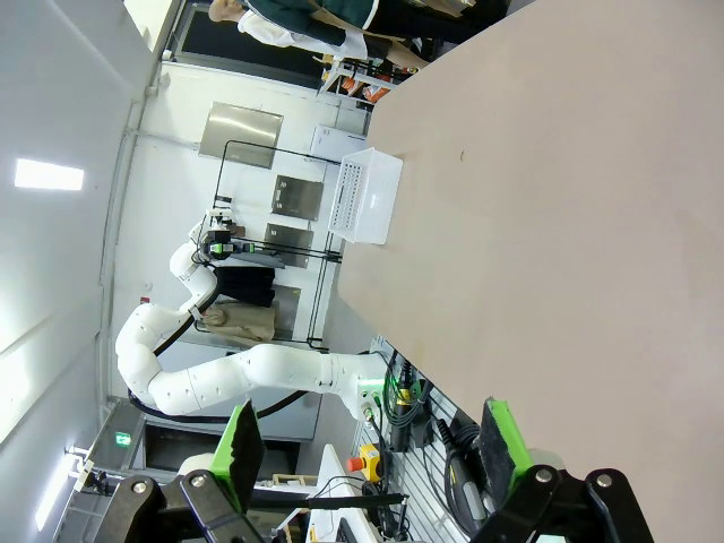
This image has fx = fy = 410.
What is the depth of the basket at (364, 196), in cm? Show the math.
Real size ~ 20.0 cm
Edge pixels: (354, 243), (374, 150)
Apparent size = sqrt((374 - 354)**2 + (243 - 150)**2) = 95 px
Distance = focal length * real size / apparent size = 410 * 20.0 / 95 = 86.3 cm
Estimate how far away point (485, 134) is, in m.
0.563
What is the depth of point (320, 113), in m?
3.993
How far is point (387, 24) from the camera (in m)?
1.740
